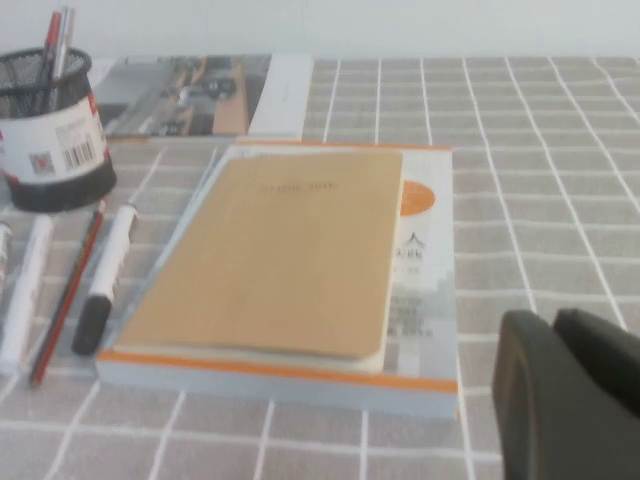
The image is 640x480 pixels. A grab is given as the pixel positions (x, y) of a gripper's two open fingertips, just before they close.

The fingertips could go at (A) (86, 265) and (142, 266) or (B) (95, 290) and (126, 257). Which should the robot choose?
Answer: A

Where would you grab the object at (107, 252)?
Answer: [[82, 275], [139, 271]]

